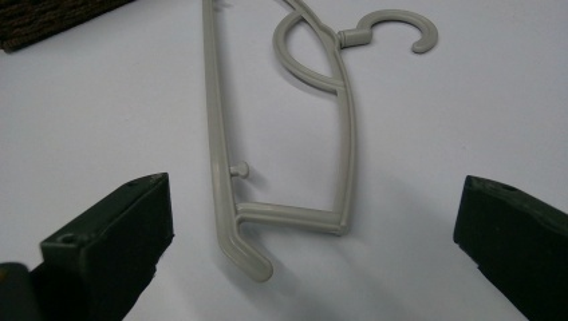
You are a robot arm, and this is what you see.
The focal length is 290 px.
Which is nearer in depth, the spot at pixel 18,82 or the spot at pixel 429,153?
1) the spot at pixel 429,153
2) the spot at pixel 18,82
1
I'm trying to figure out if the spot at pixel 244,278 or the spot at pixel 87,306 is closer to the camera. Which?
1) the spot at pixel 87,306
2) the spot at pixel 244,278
1
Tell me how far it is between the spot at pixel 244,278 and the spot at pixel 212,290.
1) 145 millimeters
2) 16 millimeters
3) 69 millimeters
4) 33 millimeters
2
